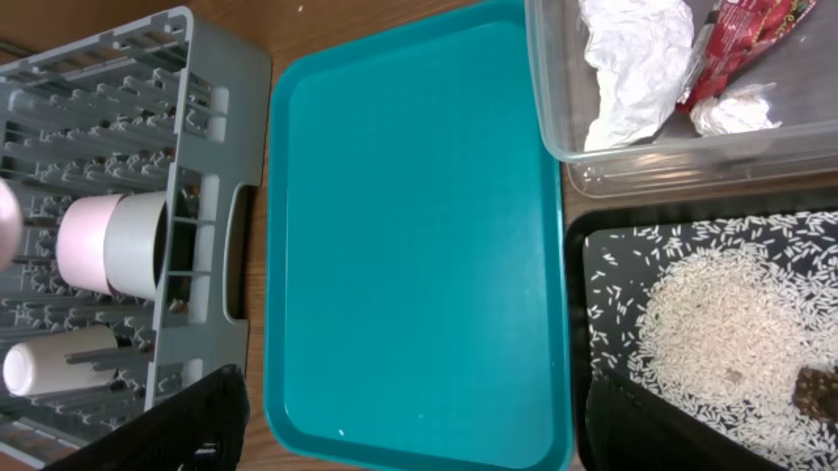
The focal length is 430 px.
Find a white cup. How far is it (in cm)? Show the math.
Pixel: (39, 373)
Edge pixels: (56, 333), (65, 390)
Apparent span = √((65 - 56)² + (390 - 333)²) = 58 px
True span ≈ 6.5 cm
Depth = focal length × true span / apparent span = 430 × 6.5 / 58 = 48.2 cm
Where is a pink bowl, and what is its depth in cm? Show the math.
Pixel: (80, 247)
Edge pixels: (82, 286), (92, 198)
Apparent span = √((92 - 82)² + (286 - 198)²) = 89 px
True span ≈ 9.6 cm
Depth = focal length × true span / apparent span = 430 × 9.6 / 89 = 46.4 cm
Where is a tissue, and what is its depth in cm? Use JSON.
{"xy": [638, 50], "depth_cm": 29.8}
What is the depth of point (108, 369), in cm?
49.6
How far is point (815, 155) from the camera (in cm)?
26.1
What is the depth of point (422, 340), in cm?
38.3
